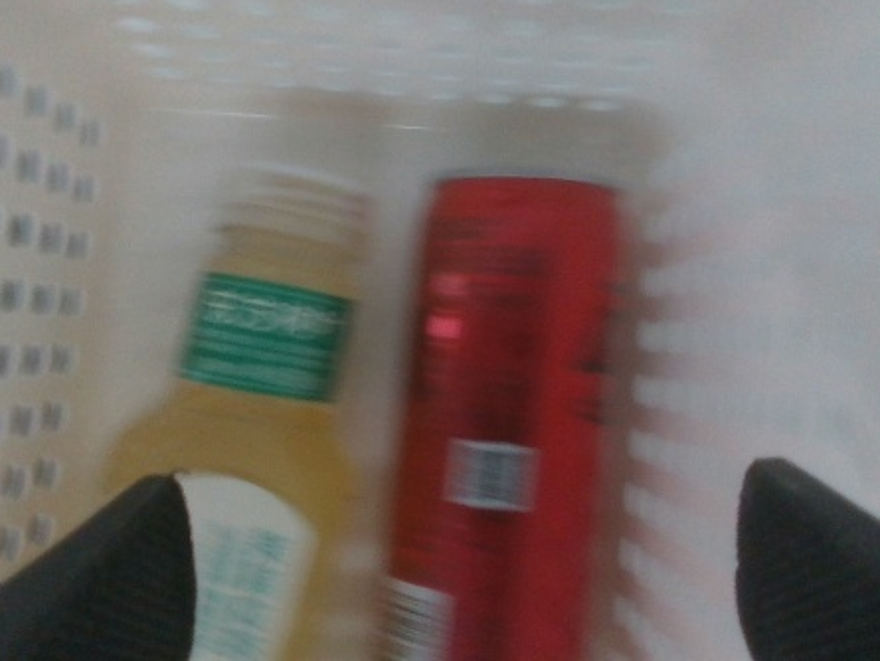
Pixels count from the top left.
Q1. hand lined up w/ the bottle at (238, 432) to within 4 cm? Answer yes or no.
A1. No.

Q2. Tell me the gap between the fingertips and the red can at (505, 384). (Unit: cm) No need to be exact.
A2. 11

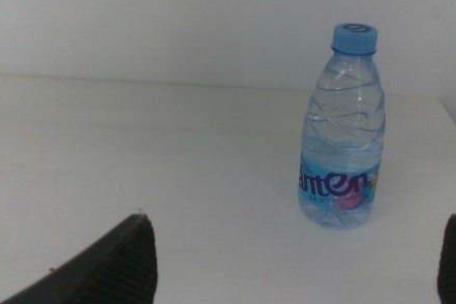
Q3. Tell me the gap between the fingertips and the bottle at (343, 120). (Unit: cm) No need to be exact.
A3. 24

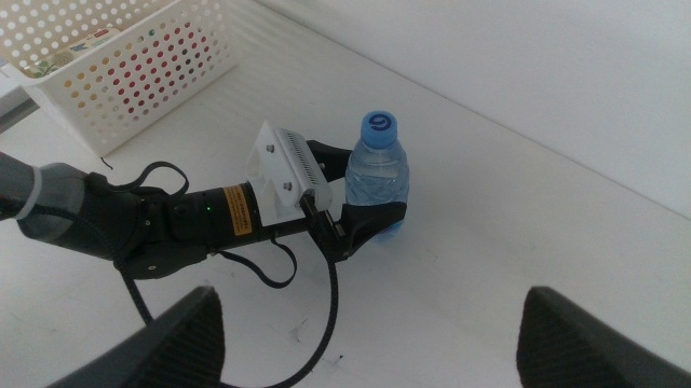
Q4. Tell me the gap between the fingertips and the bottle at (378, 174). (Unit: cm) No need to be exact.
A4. 34

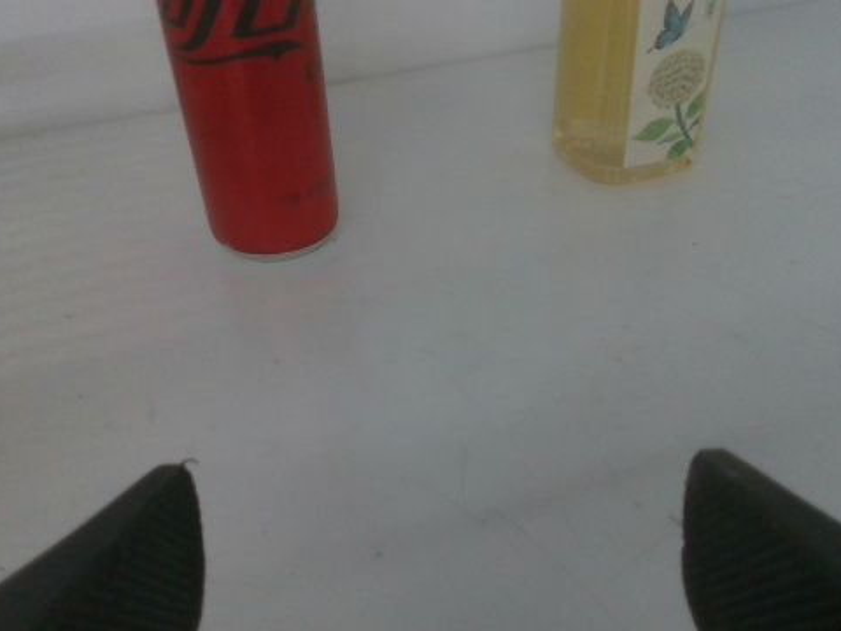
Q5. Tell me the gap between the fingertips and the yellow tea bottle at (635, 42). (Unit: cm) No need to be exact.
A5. 27

